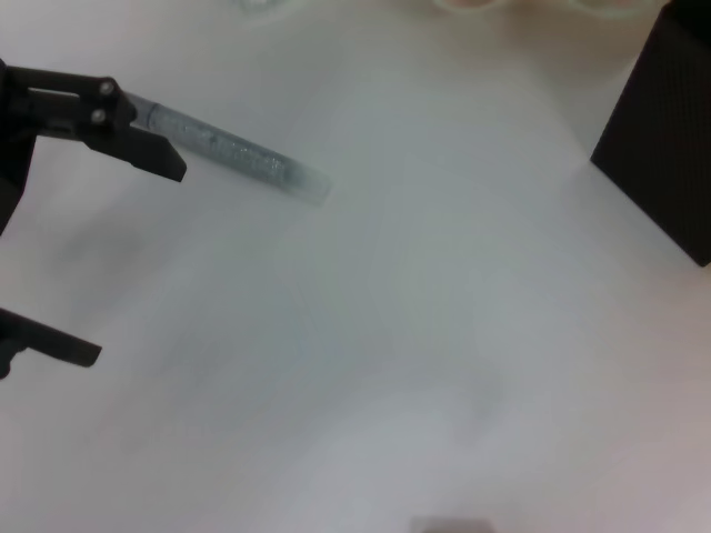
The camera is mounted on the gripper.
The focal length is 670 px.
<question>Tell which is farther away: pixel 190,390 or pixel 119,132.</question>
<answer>pixel 190,390</answer>
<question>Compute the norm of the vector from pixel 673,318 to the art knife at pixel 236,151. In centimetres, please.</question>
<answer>21.5 cm</answer>
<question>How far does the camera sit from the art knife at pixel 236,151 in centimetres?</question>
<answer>33.0 cm</answer>
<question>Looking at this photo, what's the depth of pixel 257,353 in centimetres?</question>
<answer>30.9 cm</answer>
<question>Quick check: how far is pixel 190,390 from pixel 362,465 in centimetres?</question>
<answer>8.6 cm</answer>
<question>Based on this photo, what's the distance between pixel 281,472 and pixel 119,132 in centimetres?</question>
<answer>15.8 cm</answer>
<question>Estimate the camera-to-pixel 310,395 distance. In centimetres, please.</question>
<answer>30.0 cm</answer>
